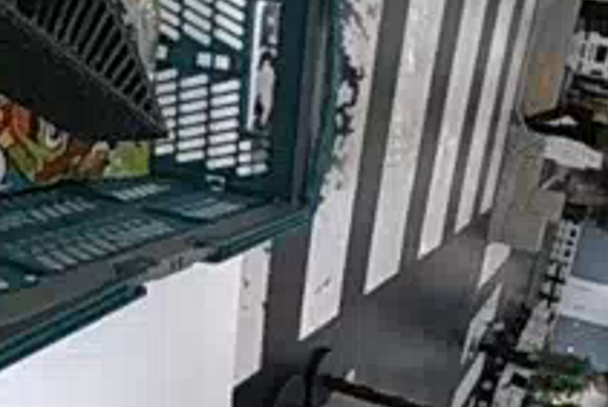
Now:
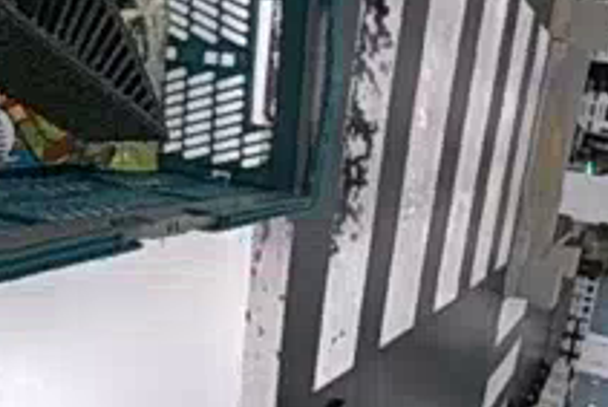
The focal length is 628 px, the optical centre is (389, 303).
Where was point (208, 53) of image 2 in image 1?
[202, 54]
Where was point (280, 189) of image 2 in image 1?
[279, 200]
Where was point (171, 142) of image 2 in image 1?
[164, 145]
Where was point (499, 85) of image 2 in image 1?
[489, 23]
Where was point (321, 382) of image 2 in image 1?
[306, 330]
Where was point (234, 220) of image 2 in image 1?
[235, 248]
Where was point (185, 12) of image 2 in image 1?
[177, 11]
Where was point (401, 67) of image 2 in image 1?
[389, 9]
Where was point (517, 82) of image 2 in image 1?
[507, 19]
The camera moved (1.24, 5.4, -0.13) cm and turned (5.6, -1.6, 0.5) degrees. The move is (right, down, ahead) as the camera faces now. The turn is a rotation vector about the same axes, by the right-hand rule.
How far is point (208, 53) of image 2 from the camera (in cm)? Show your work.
Same point in image 1: (202, 54)
Lens distortion: small
Without the rotation = (202, 54) rotated by (-5.6, 1.6, -0.5) degrees = (225, 126)
Parallax in y = 126 - 53 = 73 px
Pixels from centre = 126 - 303 = -177 px
Depth = (focal length · move down - pixels from centre · move ahead) / parallax = (628 · 5.4 - (-177) · (-0.13)) / 73 = (3391.2 - 23.01) / 73 = 3368.19 / 73 = 46.1 cm
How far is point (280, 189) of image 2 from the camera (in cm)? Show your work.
Same point in image 1: (279, 200)
Lens distortion: small
Without the rotation = (279, 200) rotated by (-5.6, 1.6, -0.5) degrees = (297, 263)
Parallax in y = 263 - 189 = 74 px
Pixels from centre = 263 - 303 = -40 px
Depth = (focal length · move down - pixels from centre · move ahead) / parallax = (628 · 5.4 - (-40) · (-0.13)) / 74 = (3391.2 - 5.2) / 74 = 3386 / 74 = 45.8 cm
